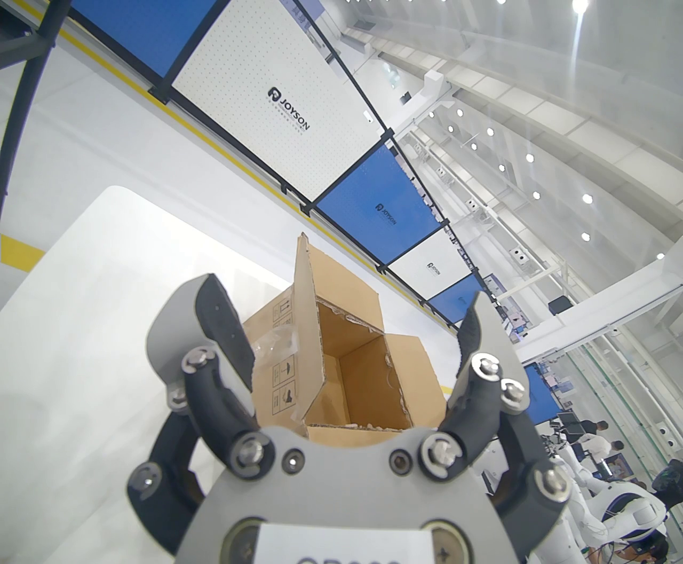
> Could you estimate how far the point at <456, 74> is from the camera?
5.37 m
> The point at <142, 368> or the box located at <346, 367>: which one is nearer the camera?
The point at <142, 368>
> how far the box located at <346, 367> from the point at <142, 368>
0.45 m
> Depth to the point at <494, 96>, please.
5.01 m
> I need the actual distance from the point at <485, 217> to the point at <618, 299>, not the on-screen one.
3.13 m
